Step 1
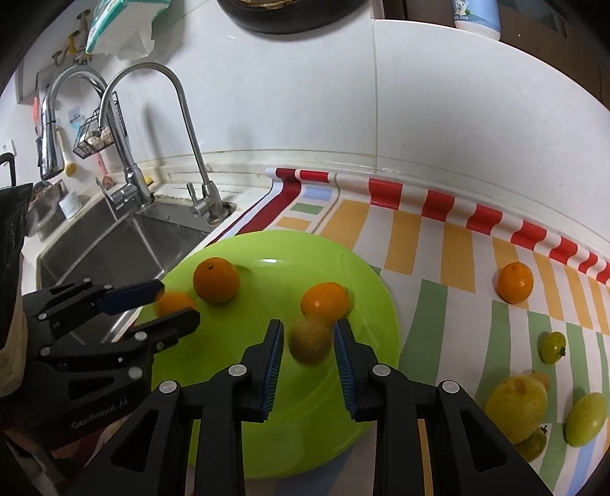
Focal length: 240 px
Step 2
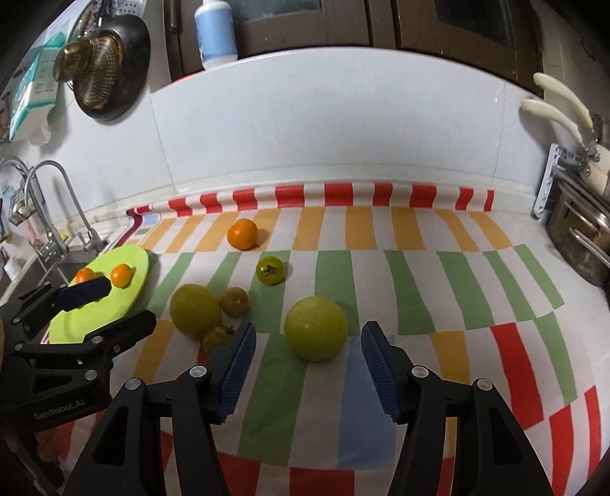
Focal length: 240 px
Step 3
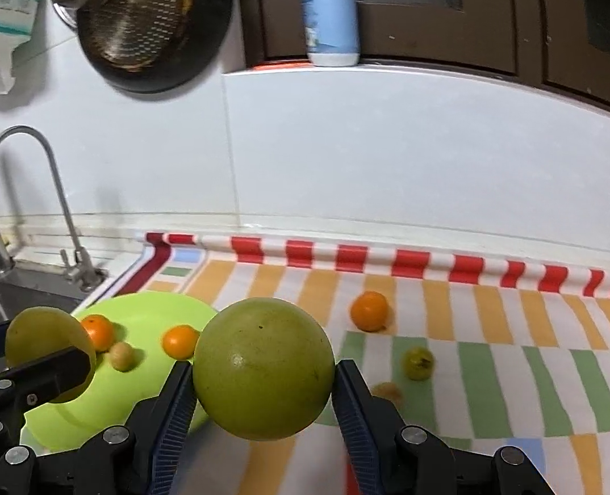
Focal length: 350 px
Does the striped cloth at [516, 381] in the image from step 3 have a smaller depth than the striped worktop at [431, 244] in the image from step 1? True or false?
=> false
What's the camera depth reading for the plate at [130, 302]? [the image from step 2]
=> approx. 21.2cm
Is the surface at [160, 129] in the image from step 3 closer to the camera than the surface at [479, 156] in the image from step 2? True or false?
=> false
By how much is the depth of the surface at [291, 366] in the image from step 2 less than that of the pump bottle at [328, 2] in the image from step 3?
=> 14.6cm
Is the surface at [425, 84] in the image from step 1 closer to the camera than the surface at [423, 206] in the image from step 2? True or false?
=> true
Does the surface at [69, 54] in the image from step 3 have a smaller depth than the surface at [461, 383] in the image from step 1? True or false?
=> false
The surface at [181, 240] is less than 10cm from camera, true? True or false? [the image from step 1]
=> false
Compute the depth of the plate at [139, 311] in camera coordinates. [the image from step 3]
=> approx. 35.5cm
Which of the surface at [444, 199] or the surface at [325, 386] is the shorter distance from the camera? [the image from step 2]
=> the surface at [325, 386]
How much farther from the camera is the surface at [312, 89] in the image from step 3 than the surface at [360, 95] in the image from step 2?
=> 10.6cm
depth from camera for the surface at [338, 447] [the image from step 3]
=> approx. 22.9cm
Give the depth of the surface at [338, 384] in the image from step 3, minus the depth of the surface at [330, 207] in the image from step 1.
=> -19.6cm
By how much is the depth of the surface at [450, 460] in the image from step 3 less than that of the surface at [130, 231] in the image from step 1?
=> 31.5cm
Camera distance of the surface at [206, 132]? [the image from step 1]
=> approx. 35.3cm
